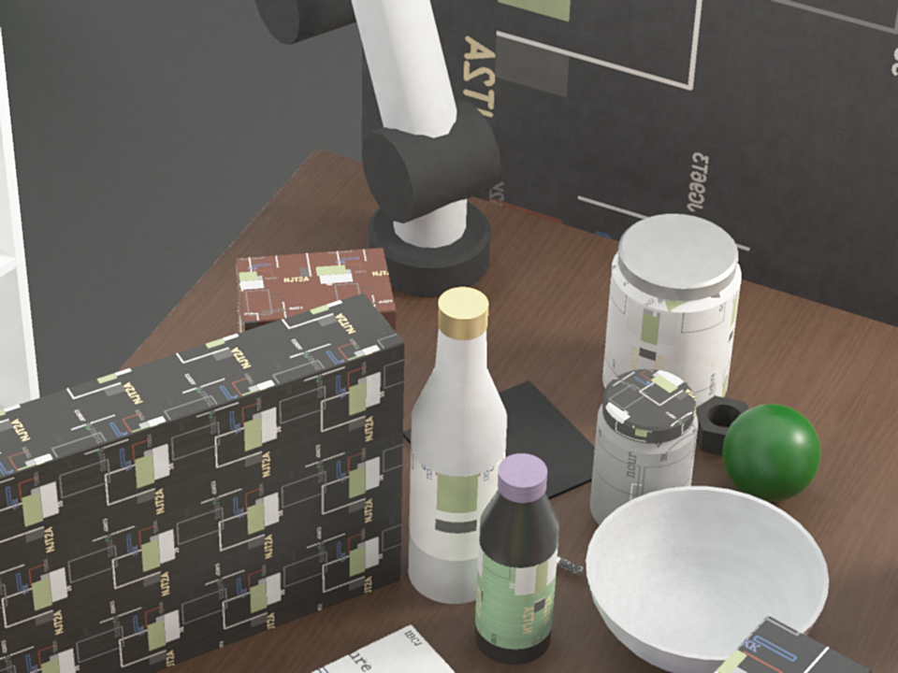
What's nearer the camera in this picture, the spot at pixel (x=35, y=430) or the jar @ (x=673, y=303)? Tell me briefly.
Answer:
The spot at pixel (x=35, y=430) is closer.
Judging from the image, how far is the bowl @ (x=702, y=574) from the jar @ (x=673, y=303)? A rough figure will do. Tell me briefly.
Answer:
The distance is about 0.2 m.
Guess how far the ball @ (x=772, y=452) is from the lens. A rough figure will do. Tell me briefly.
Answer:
1.7 m.
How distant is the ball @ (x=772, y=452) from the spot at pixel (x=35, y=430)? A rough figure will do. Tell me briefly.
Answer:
It's about 0.5 m.
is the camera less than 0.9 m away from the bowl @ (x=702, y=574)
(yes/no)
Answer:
No
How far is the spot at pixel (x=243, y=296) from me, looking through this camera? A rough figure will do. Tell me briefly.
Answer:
Estimated at 1.6 m.
